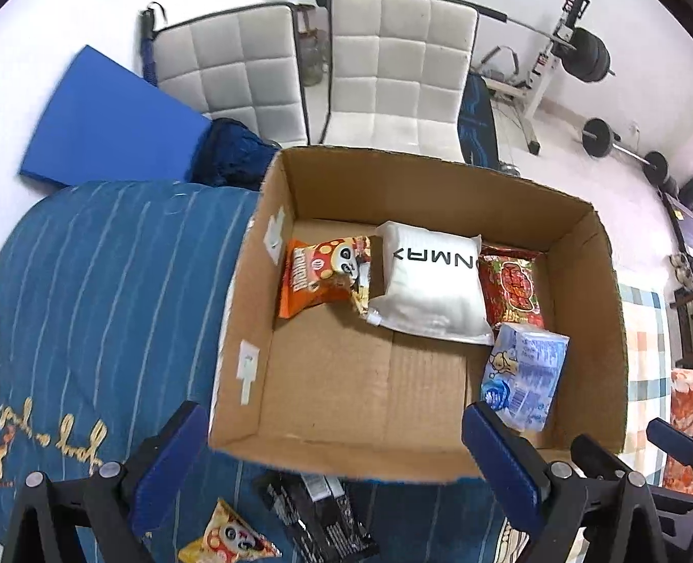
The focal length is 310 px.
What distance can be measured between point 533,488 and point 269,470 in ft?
0.894

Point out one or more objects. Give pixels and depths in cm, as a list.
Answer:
- blue mat (101,118): 45.2 cm
- red packet (510,281): 31.6 cm
- open cardboard box (331,179): 30.0 cm
- small yellow panda packet (224,546): 20.9 cm
- blue quilt (101,297): 31.7 cm
- light blue packet (525,373): 26.5 cm

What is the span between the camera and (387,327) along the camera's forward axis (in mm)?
302

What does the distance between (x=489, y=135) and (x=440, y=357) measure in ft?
4.834

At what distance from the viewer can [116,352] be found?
0.295 meters

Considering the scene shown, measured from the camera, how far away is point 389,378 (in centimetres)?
30.0

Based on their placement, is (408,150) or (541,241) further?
(408,150)

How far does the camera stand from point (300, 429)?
0.910 feet

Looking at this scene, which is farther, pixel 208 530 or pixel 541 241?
pixel 541 241

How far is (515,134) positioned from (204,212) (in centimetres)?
199.6

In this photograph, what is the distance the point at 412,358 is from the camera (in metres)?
0.308

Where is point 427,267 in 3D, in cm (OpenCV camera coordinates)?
(7.9, -1.4, 29.8)

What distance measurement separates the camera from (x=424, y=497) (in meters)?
0.252

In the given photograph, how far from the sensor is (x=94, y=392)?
27.5 cm

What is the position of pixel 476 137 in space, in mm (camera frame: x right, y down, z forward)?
(641, -720, 1334)

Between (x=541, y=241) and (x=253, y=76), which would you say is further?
(x=253, y=76)

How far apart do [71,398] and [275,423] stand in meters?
0.291

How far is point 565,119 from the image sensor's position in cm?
179.4
